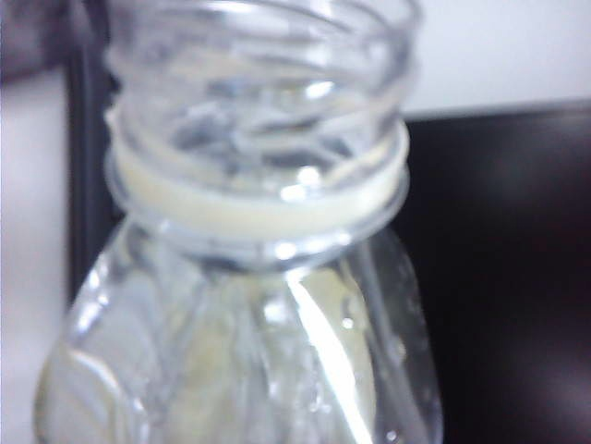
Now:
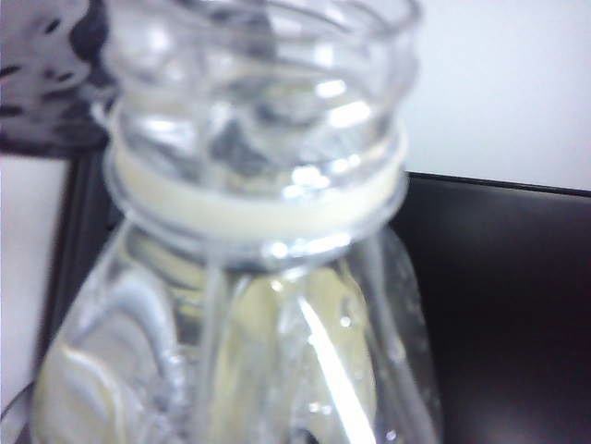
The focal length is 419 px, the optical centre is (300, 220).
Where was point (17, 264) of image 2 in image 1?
[29, 278]
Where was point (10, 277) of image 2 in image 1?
[25, 291]
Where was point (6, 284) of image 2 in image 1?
[22, 299]
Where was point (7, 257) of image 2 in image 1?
[18, 273]
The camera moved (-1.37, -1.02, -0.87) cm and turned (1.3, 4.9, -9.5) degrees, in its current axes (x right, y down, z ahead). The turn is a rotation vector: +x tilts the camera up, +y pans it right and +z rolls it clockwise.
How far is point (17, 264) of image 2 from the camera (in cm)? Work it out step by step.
In image 1: (29, 278)
Lens distortion: small
Without the rotation = (29, 278) rotated by (-1.3, -4.9, 9.5) degrees = (-33, 240)
Shift in x = -33 - 17 = -50 px
Pixels from centre = -33 - 300 = -333 px
Depth = (focal length · move right - pixels from centre · move ahead) / shift = (419 · (-1.37) - (-333) · (-0.87)) / (-50) = (-574.03 - 289.71) / (-50) = -863.74 / (-50) = 17.3 cm
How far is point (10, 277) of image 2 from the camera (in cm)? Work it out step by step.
In image 1: (25, 291)
Lens distortion: small
Without the rotation = (25, 291) rotated by (-1.3, -4.9, 9.5) degrees = (-40, 253)
Shift in x = -40 - 10 = -50 px
Pixels from centre = -40 - 300 = -340 px
Depth = (focal length · move right - pixels from centre · move ahead) / shift = (419 · (-1.37) - (-340) · (-0.87)) / (-50) = (-574.03 - 295.8) / (-50) = -869.83 / (-50) = 17.4 cm
